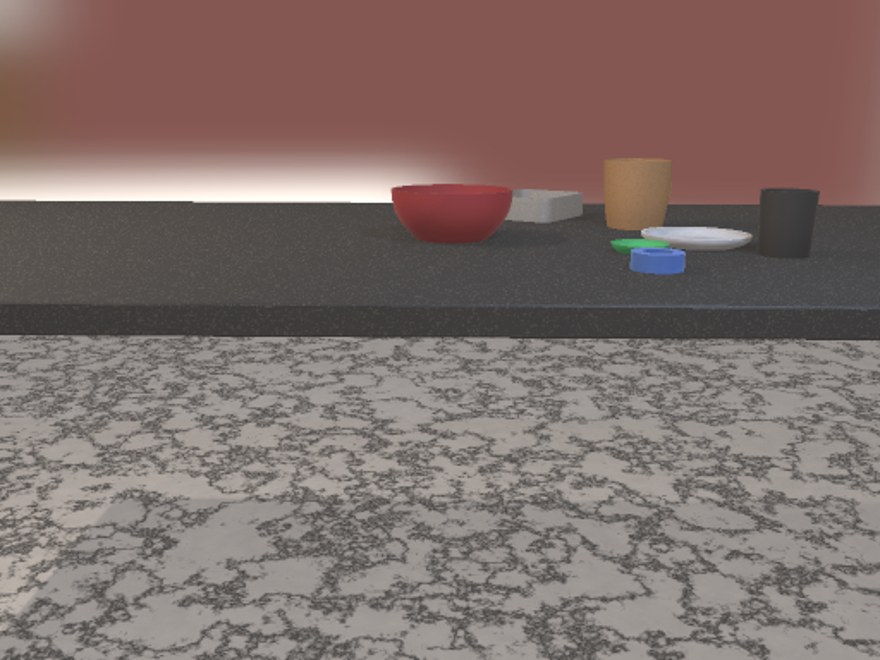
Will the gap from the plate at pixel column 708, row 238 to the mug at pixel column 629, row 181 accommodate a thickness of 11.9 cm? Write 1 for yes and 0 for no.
0
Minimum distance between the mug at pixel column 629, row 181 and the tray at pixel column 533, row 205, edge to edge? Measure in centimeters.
8.0 cm.
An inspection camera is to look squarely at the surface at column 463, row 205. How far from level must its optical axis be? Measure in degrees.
9°.
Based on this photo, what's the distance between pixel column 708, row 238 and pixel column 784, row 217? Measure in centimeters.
15.5 cm.
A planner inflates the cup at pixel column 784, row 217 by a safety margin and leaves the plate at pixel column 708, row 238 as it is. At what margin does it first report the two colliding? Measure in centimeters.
1.8 cm.
